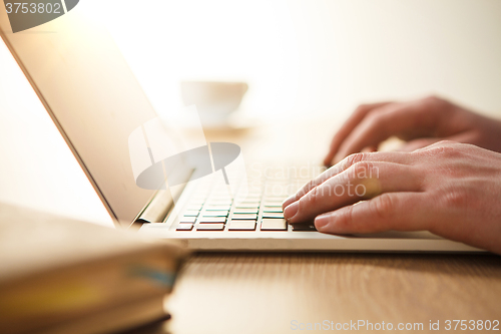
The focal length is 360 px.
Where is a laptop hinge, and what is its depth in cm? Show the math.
Position in the image: (160, 205)
Opposite edges: (133, 224), (192, 172)
Span in pixels = √((192 − 133)² + (224 − 172)²) = 79 px
Actual span ≈ 5.1 cm
Depth = focal length × actual span / span in pixels = 360 × 5.1 / 79 = 23.2 cm
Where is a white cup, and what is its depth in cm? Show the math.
Position in the image: (213, 99)
Opposite edges: (181, 96), (240, 101)
Span in pixels = √((240 − 181)² + (101 − 96)²) = 59 px
Actual span ≈ 8.4 cm
Depth = focal length × actual span / span in pixels = 360 × 8.4 / 59 = 51.3 cm
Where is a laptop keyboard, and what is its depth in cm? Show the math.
Position in the image: (240, 212)
Opposite edges: (179, 215), (312, 222)
Span in pixels = √((312 − 179)² + (222 − 215)²) = 133 px
Actual span ≈ 8.4 cm
Depth = focal length × actual span / span in pixels = 360 × 8.4 / 133 = 22.7 cm
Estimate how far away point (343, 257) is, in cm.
18.5
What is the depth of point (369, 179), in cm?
20.2
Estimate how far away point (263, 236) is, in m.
0.190
